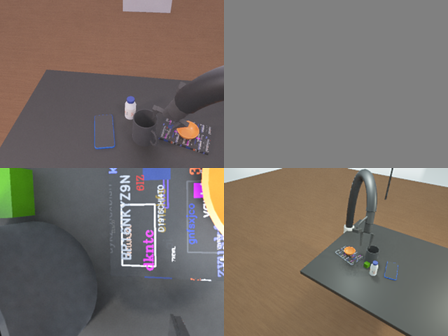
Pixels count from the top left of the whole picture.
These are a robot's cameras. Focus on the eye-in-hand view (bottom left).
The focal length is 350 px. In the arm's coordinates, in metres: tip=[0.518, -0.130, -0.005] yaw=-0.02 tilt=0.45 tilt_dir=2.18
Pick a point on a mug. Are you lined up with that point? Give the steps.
Mug: pixel (17, 286)
Where the gripper would land: (119, 275)
Error right in the picture ≈ -0.024 m
Error up in the picture ≈ 0.012 m (measured parallel to the ground, though from here the point appears below the landing spot)
Picture right, in the arm's axes = (cos(yaw), sin(yaw)) = (cos(-0.02), sin(-0.02)) = (1.000, -0.020)
Picture up, in the arm's axes = (-sin(yaw), cos(yaw)) = (0.020, 1.000)
Move = error right · picture right + error up · picture up = -0.024 · (1.000, -0.020) + 0.012 · (0.020, 1.000) = (-0.024, 0.012) m
Goal = tip + move = (0.518, -0.130) + (-0.024, 0.012) = (0.494, -0.118) m
Length of the move = √((-0.024)² + 0.012²) = 0.027 m
Lined up (within 0.02 m)? 0.027 ≥ 0.02, so no
